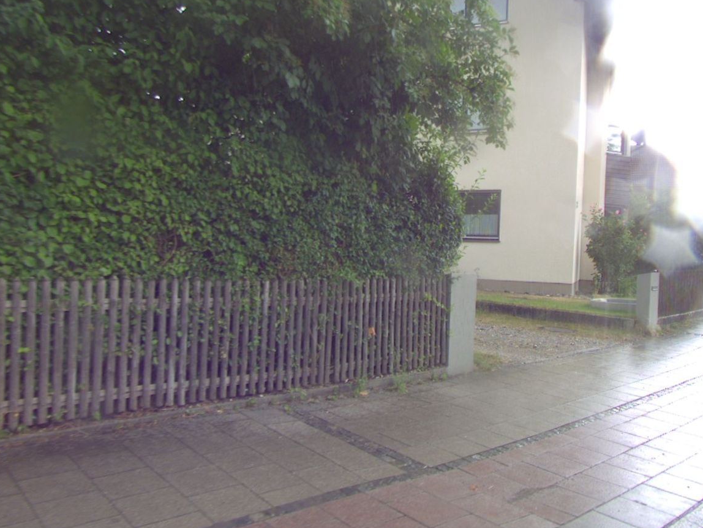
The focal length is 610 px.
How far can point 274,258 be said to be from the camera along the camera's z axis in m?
5.62

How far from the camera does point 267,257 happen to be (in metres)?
5.43

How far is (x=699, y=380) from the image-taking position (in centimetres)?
743

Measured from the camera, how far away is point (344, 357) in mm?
6504

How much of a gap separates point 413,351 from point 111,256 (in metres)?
3.37

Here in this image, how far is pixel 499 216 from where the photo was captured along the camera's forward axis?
17121mm

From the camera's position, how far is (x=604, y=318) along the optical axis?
11.9 metres

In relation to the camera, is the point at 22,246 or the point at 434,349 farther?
the point at 434,349

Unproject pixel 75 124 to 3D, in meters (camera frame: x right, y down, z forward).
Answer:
(-2.00, -0.97, 4.38)

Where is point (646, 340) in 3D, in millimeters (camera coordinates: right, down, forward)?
(4988, 1249, 10367)

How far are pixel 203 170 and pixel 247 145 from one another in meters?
0.66

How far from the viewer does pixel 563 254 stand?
1631 centimetres

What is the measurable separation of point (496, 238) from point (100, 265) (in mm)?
13844

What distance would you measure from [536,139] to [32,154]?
574 inches

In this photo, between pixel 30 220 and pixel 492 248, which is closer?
pixel 30 220

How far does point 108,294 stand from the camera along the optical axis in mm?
4453

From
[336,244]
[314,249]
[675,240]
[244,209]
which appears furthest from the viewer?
[675,240]

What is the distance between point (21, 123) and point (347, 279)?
3.09m

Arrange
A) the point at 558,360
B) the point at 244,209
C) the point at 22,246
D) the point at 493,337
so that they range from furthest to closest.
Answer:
the point at 493,337
the point at 558,360
the point at 244,209
the point at 22,246

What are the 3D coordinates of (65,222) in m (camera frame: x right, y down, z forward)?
(-2.05, -0.28, 4.33)

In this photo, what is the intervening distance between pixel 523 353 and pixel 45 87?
670 centimetres

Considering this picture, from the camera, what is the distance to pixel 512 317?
1240 cm

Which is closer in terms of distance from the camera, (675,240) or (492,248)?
(492,248)
